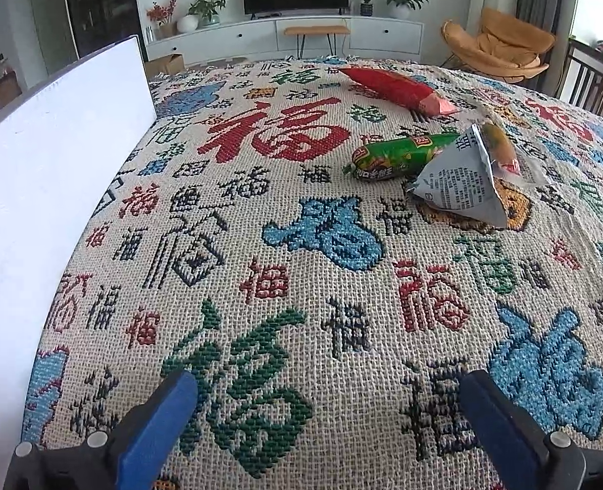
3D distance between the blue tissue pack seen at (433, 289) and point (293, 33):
blue tissue pack not visible
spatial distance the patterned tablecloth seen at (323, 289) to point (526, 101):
0.448 m
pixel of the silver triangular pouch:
(467, 183)
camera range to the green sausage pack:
0.175 m
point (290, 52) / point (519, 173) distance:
2.572 m
